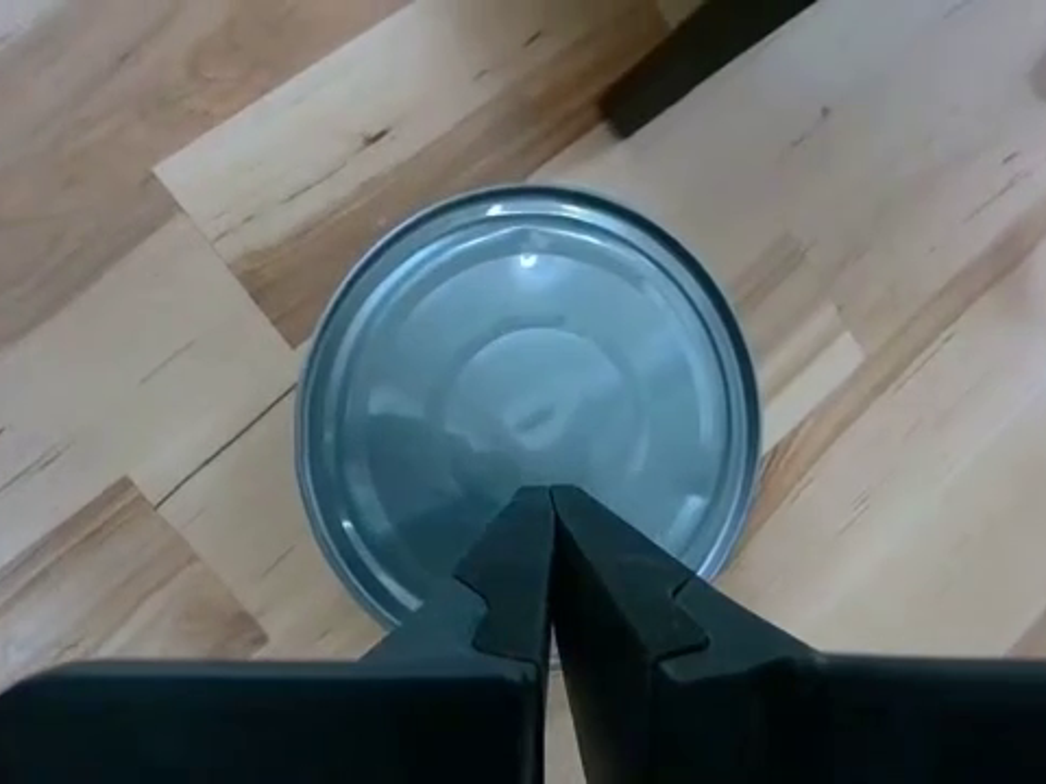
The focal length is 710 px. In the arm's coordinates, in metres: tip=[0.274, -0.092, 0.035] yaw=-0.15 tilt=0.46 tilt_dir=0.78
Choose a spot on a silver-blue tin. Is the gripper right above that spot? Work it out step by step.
Silver-blue tin: pixel (526, 414)
Where the gripper would land: (479, 489)
Offset right in the image ≈ 0.004 m
Offset up in the image ≈ 0.017 m
Image right, in the arm's axes = (cos(yaw), sin(yaw)) = (cos(-0.15), sin(-0.15)) = (0.989, -0.149)
Image up, in the arm's axes = (-sin(yaw), cos(yaw)) = (0.149, 0.989)
Move = offset right * image right + offset up * image up = 0.004 * (0.989, -0.149) + 0.017 * (0.149, 0.989) = (0.006, 0.016) m
Goal = tip + move = (0.274, -0.092) + (0.006, 0.016) = (0.280, -0.076) m
Distance to move = sqrt(0.006^2 + 0.016^2) = 0.017 m
Lined up (within 0.02 m)? 0.017 < 0.02, so yes
